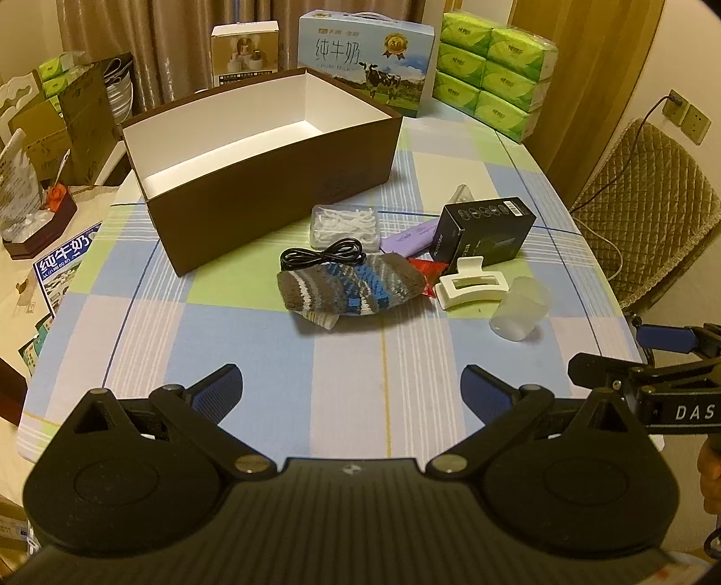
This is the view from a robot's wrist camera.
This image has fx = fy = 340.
Work out whether the spot at pixel (406, 102) or the spot at pixel (254, 167) is the more distant one.
the spot at pixel (406, 102)
Does the gap between the lens and the spot at pixel (405, 401) exceed 38 cm?
nope
Is distance camera to the spot at pixel (239, 259) smaller than 20 cm?
nope
Please compute the straight-line distance between the spot at pixel (254, 167) and the spot at pixel (405, 401).
27.6 cm
Let me know the depth of the spot at pixel (98, 244).
36.6 cm
I'd like the distance from the camera to the spot at pixel (409, 78).
58.9 cm
